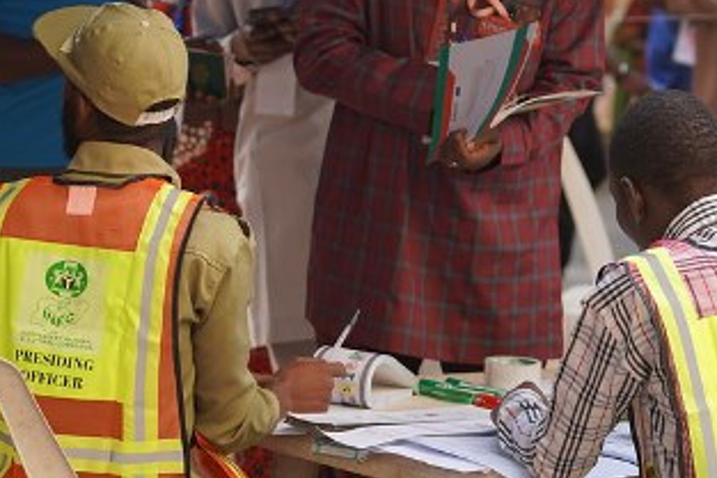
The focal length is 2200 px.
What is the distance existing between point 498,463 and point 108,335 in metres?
0.70

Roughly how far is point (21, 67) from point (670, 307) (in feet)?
7.45

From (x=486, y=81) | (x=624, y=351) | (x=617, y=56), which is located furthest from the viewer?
(x=617, y=56)

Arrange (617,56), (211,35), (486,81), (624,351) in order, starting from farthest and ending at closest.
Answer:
(617,56) → (211,35) → (486,81) → (624,351)

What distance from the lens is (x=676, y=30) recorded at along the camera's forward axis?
422 inches

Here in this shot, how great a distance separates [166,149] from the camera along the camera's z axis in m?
4.05

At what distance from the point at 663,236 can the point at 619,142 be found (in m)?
0.20

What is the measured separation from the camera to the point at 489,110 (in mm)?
4602

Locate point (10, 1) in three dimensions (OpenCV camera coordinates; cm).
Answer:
(-82, -56, 520)

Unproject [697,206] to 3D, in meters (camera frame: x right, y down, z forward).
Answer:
(0.54, -0.05, 3.51)

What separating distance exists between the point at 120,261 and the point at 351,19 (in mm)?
1555

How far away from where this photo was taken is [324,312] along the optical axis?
512 centimetres

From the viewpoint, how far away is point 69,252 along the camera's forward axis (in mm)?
3629

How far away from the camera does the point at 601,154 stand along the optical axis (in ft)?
33.4

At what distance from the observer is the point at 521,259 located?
498 centimetres

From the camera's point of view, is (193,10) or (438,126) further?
(193,10)

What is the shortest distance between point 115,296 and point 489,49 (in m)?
1.26

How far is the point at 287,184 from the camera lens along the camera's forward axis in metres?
5.98

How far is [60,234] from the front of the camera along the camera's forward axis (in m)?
3.64

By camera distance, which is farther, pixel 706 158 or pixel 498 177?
pixel 498 177

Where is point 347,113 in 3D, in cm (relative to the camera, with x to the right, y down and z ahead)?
(-3, -29, 510)

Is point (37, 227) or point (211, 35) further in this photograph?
point (211, 35)

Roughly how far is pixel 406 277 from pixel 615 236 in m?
8.47
